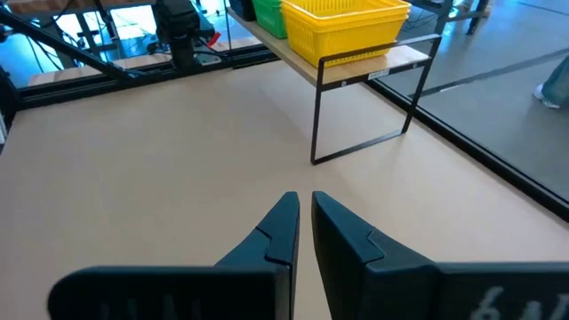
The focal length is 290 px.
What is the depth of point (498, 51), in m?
3.044
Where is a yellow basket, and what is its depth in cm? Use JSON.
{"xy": [334, 27], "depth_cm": 35.6}
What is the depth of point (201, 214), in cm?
40.8
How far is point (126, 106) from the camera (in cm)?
62.6
